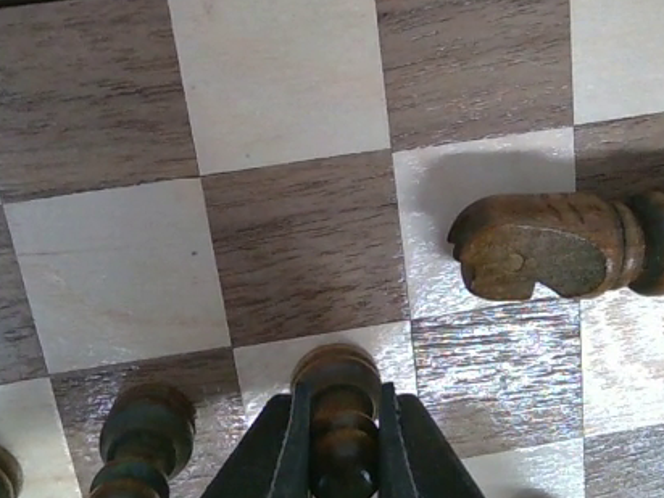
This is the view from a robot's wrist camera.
I'd like the distance from the camera to the standing dark pawn near (344,437). A rough figure will do.
Answer: 3 in
what depth is pixel (572,310) at
A rough figure will do.
Answer: 4 in
What's the camera's distance to pixel (179,316)? A rough figure will do.
Answer: 4 in
Quick check: how far is pixel (564,336) from the standing dark pawn near (344,437)? A rough figure will do.
Answer: 2 in
Work out how far pixel (564,336) is from the camera's viewpoint. A rough figure will do.
Answer: 4 in
What depth would a depth sensor at the camera report for pixel (163,189)? A rough figure will do.
Answer: 4 in
In this image, which is closer: pixel (316,170) or pixel (271,484)?
Answer: Pixel (271,484)
